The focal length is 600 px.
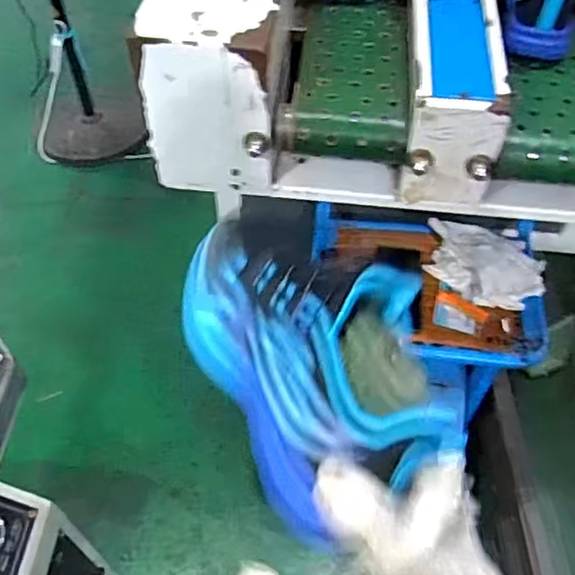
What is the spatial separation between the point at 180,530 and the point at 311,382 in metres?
1.07

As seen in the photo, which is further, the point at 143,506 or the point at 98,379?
the point at 98,379

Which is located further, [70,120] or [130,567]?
[70,120]

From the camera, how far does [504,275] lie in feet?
3.11

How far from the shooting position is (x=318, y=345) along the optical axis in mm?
350

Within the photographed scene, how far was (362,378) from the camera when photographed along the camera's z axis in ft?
1.12

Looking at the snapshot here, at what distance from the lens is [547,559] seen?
3.507 ft

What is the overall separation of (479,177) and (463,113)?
0.08 meters

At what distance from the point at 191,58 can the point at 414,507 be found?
1.623 ft

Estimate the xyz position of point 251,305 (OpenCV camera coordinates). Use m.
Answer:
(-0.025, 0.012, 0.413)

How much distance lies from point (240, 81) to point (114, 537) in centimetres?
107.0

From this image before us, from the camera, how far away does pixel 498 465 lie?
48.98 inches

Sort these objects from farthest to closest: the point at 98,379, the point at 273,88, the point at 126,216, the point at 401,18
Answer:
1. the point at 126,216
2. the point at 98,379
3. the point at 401,18
4. the point at 273,88

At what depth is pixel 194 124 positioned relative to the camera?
69.7 cm

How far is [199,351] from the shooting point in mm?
438

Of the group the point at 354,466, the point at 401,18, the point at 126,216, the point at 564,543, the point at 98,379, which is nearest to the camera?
the point at 354,466

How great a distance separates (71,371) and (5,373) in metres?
1.09

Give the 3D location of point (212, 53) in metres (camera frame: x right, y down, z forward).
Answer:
(-0.078, -0.242, 0.622)

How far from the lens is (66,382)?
1547 millimetres

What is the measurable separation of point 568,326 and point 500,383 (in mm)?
303

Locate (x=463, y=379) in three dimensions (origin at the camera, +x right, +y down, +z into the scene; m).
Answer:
(0.357, 0.188, 1.221)

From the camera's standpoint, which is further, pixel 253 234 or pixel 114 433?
pixel 114 433

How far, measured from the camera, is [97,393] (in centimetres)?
151.1
